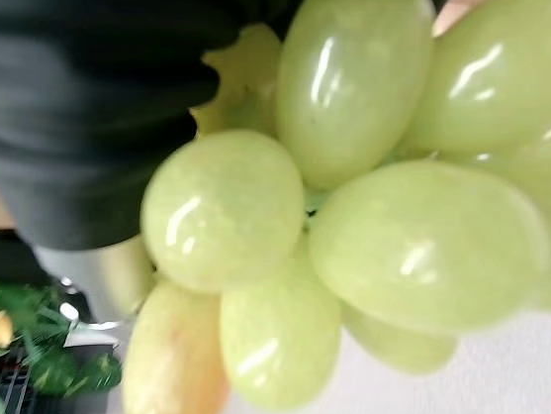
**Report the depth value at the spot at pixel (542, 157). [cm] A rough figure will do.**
~6 centimeters

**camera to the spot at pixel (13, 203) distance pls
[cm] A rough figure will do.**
~7 centimeters

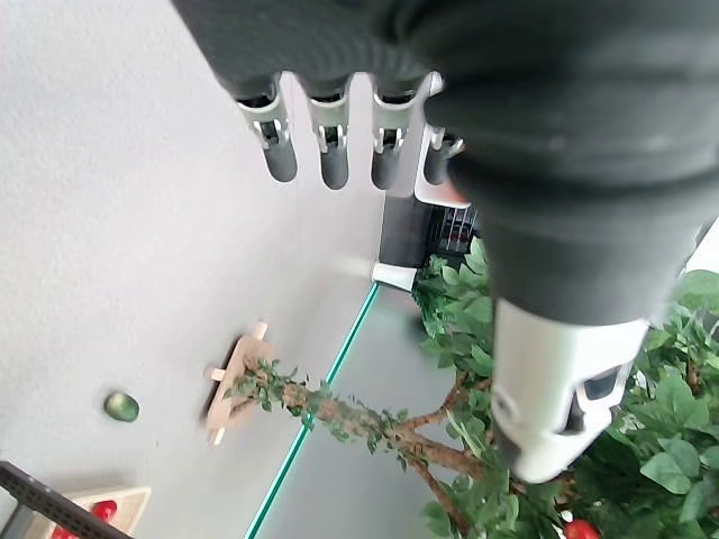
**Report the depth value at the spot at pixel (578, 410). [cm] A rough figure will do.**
~7 centimeters

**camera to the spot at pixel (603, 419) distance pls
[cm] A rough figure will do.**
~8 centimeters

